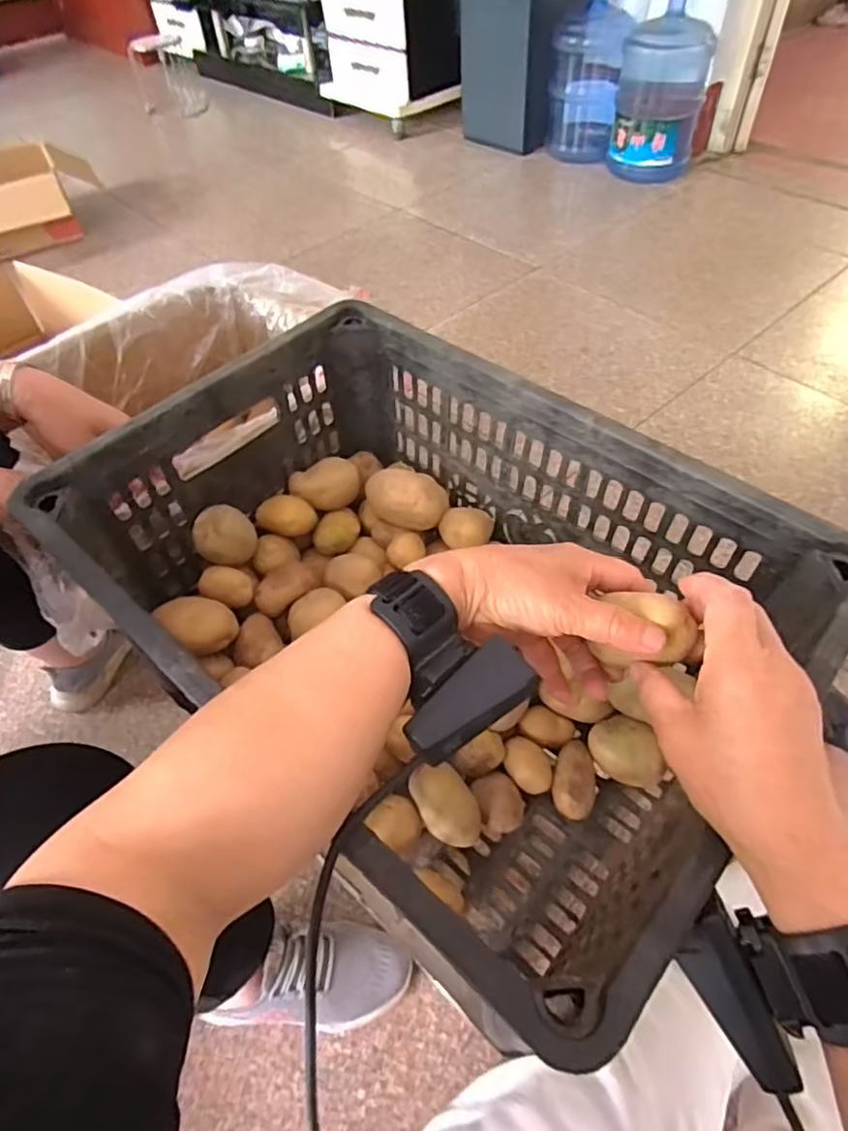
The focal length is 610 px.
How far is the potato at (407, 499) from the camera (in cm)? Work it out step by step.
Endpoints: (365, 499), (449, 499)
Actual size ≈ 8.1 cm
Size in the image = 449 − 365 = 84 px
Depth = focal length × actual size ÷ size in the image = 610 × 8.1 ÷ 84 = 58.8 cm
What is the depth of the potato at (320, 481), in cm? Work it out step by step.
Endpoints: (288, 484), (361, 484)
Actual size ≈ 7.2 cm
Size in the image = 361 − 288 = 73 px
Depth = focal length × actual size ÷ size in the image = 610 × 7.2 ÷ 73 = 60.2 cm
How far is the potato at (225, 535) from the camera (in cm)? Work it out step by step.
Endpoints: (192, 535), (257, 535)
Actual size ≈ 6.0 cm
Size in the image = 257 − 192 = 65 px
Depth = focal length × actual size ÷ size in the image = 610 × 6.0 ÷ 65 = 56.3 cm
